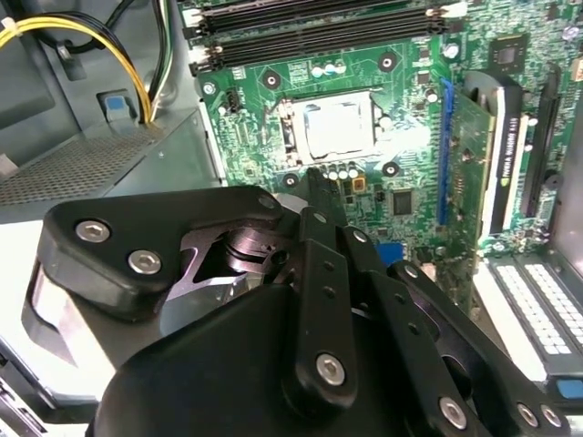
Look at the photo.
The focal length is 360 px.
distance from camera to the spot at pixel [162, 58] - 23.2 centimeters
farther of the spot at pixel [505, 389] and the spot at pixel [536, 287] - the spot at pixel [536, 287]
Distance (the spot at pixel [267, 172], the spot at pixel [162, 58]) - 10.5 centimeters
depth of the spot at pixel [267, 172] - 27.8 centimeters
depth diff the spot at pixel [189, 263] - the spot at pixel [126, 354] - 3.2 centimeters
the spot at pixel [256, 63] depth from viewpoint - 23.6 centimeters
